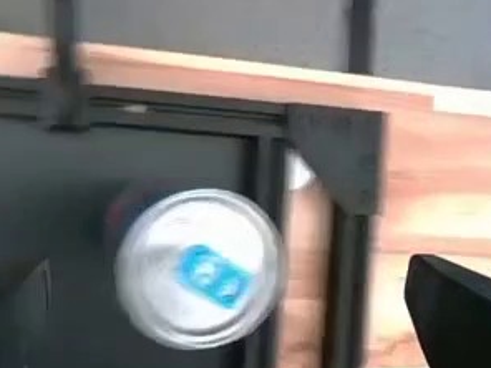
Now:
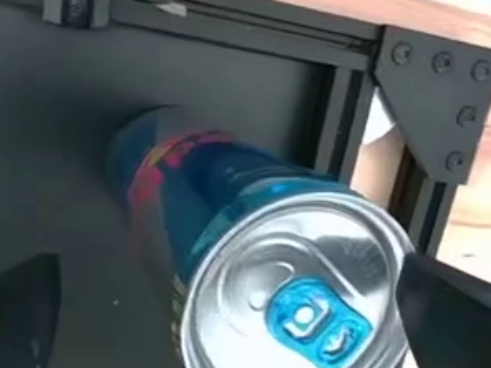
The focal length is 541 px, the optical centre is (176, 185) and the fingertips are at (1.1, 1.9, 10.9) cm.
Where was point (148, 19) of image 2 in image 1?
[119, 117]
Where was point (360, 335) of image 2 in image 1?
[247, 283]
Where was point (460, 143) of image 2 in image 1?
[367, 183]
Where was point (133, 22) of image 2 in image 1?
[108, 121]
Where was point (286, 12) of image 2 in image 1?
[218, 102]
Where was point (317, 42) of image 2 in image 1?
[243, 120]
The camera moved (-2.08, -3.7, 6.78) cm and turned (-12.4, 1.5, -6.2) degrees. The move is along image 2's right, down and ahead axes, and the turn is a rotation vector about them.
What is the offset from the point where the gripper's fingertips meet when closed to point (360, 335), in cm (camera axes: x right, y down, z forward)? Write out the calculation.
In image 1: (247, 283)
Lens distortion: small
With the camera's turn undone = (247, 283) rotated by (12.4, -1.5, 6.2) degrees = (227, 171)
Disparity in y = 171 − 335 = -164 px
Pixels from centre = 171 − 185 = -14 px
Depth = (focal length × move down − pixels from centre × move ahead) ÷ disparity = (541 × (-3.7) − (-14) × 6.78) ÷ (-164) = (-2001.7 − (-94.92)) ÷ (-164) = -1906.78 ÷ (-164) = 11.6 cm
Right of the camera = (x − centre x) × depth ÷ focal length = (360 − 176) × 11.6 ÷ 541 = 3.9 cm
Down from the camera = (y − centre y) × depth ÷ focal length = (335 − 185) × 11.6 ÷ 541 = 3.2 cm
Offset = (right, down, depth) − fingertips = (3.9, 3.2, 11.6) − (1.1, 1.9, 10.9) = (2.8, 1.3, 0.7) cm
Would closing now pinch that exact spot? maybe
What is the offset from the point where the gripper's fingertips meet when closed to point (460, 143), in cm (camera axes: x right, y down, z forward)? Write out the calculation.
In image 1: (367, 183)
Lens distortion: small
With the camera's turn undone = (367, 183) rotated by (12.4, -1.5, 6.2) degrees = (360, 85)
Disparity in x = 360 − 460 = -100 px
Pixels from centre = 360 − 176 = 184 px
Depth = (focal length × move right − pixels from centre × move ahead) ÷ disparity = (541 × (-2.08) − 184 × 6.78) ÷ (-100) = (-1125.28 − 1247.52) ÷ (-100) = -2372.8 ÷ (-100) = 23.7 cm
Right of the camera = (x − centre x) × depth ÷ focal length = (460 − 176) × 23.7 ÷ 541 = 12.4 cm
Down from the camera = (y − centre y) × depth ÷ focal length = (143 − 185) × 23.7 ÷ 541 = -1.8 cm
Offset = (right, down, depth) − fingertips = (12.4, -1.8, 23.7) − (1.1, 1.9, 10.9) = (11.3, -3.7, 12.8) cm
Would closing now pinch that exact spot? no
